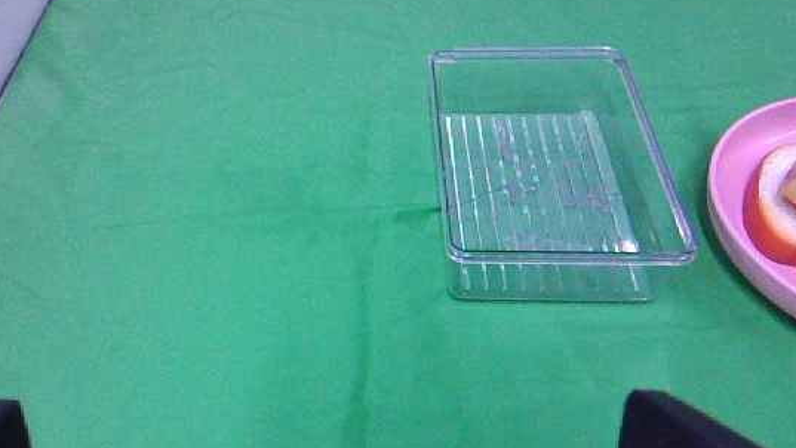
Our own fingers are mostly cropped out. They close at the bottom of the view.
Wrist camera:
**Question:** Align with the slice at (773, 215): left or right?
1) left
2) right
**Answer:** 2) right

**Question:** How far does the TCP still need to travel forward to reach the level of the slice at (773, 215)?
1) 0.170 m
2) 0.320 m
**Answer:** 2) 0.320 m

